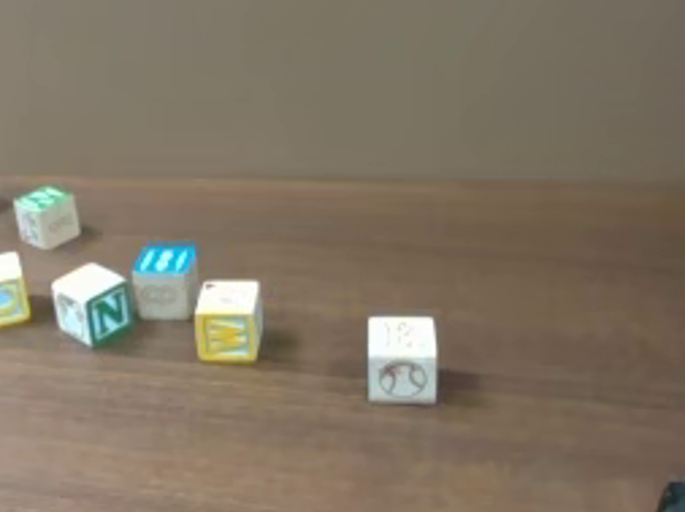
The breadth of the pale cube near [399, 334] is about 3.0 cm.
